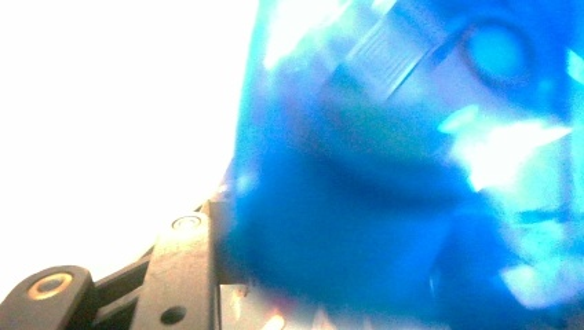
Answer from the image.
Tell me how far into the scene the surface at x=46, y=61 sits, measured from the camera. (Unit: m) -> I'd say 0.226 m.
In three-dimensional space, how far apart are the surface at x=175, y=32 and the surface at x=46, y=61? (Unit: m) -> Close to 0.098 m.
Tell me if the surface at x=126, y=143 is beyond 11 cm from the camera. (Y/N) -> Y.
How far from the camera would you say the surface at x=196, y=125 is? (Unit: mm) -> Estimated at 211 mm.
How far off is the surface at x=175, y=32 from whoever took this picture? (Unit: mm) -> Roughly 242 mm.
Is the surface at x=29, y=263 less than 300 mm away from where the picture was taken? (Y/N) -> Y.
